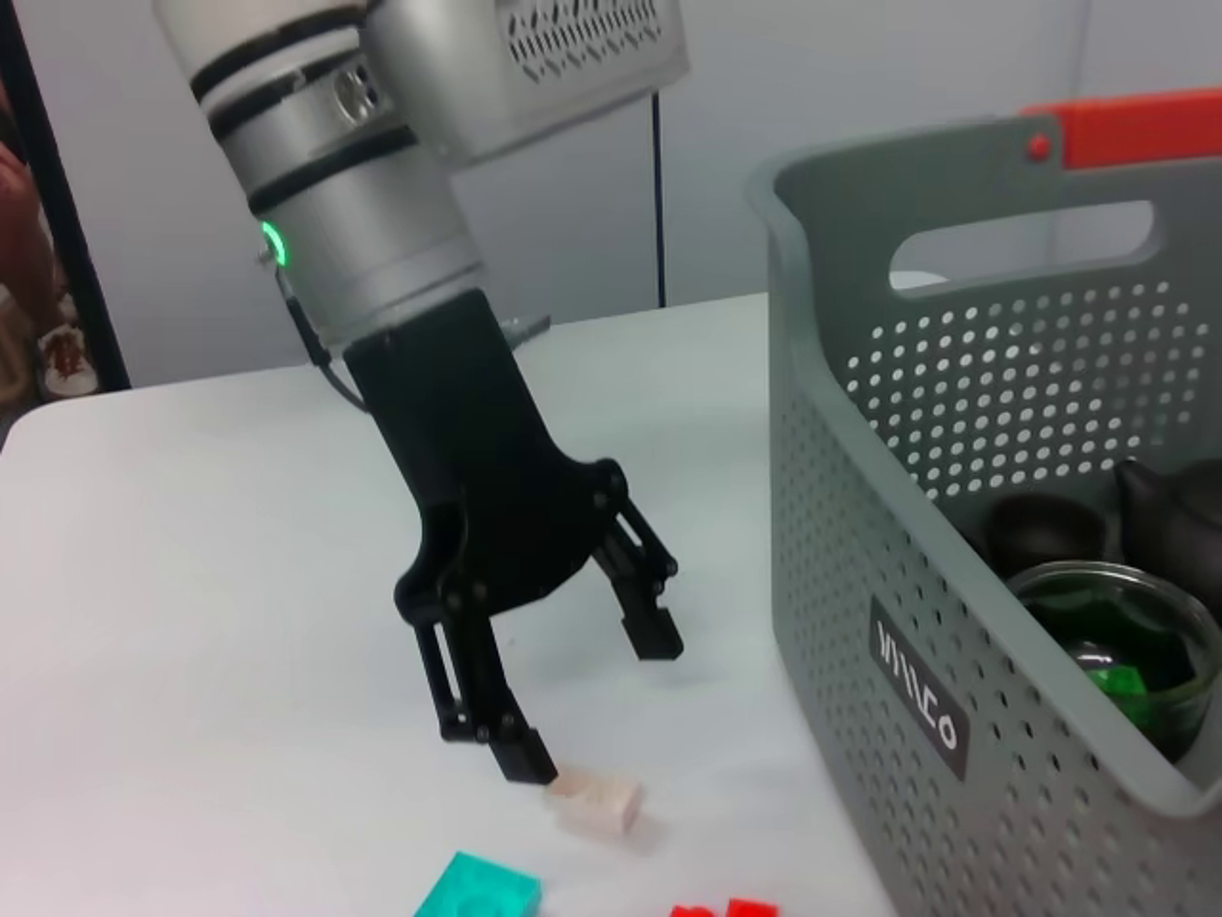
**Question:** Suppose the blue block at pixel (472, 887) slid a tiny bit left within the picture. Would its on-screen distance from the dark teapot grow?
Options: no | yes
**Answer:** yes

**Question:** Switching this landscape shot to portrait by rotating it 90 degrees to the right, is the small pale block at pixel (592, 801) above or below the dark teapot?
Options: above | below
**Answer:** above

